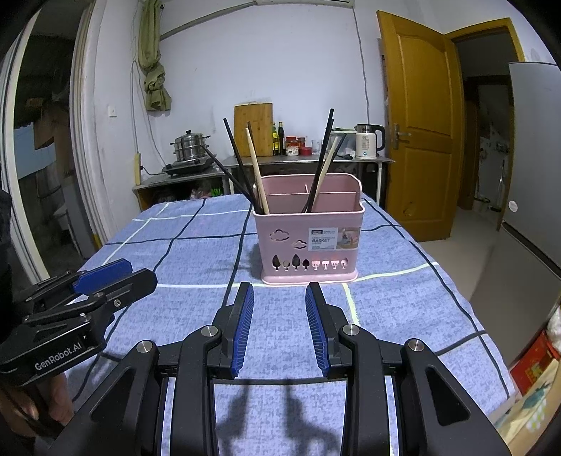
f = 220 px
### The spot at pixel (423, 221) — depth?
1.60 m

### The spot at pixel (198, 383) — depth?
0.05 m

### The blue checked tablecloth seen at (194, 252) — depth?
0.41 m

### The pink utensil basket seen at (308, 230) — depth?
0.28 m

### The spot at pixel (206, 56) — depth?
1.34 m

### The spot at pixel (445, 206) — depth?
1.55 m

### Estimate how far from the lens the spot at pixel (349, 60) is.
1.37 m

### Depth check: is the spot at pixel (120, 264) in front of the spot at pixel (149, 171) from the camera's point of view?
yes

